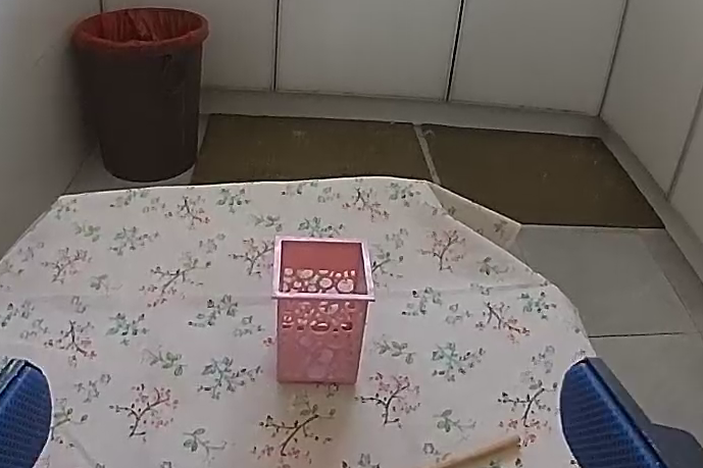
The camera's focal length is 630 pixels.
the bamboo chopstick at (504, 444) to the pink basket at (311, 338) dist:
179mm
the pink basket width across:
68mm
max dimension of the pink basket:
120mm
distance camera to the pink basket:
483mm
